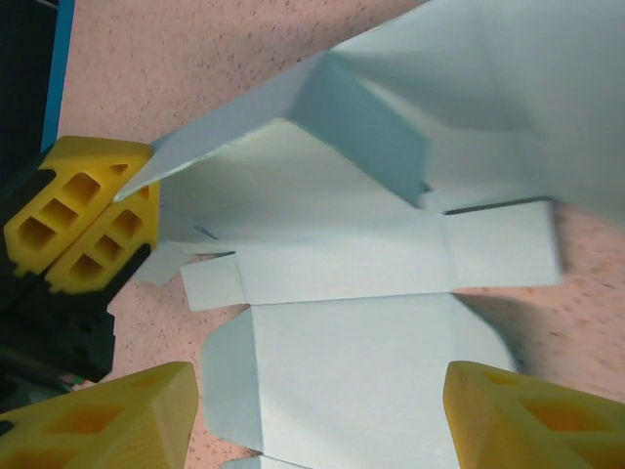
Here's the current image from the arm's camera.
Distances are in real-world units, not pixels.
A straight line from the point at (266,227) to the point at (542,333) would be 15.0 cm long.
From where the picture was taken, the point at (542,333) is about 16.4 cm away.
The range offset of the point at (53,199) beyond the point at (466,45) is 3.5 cm.
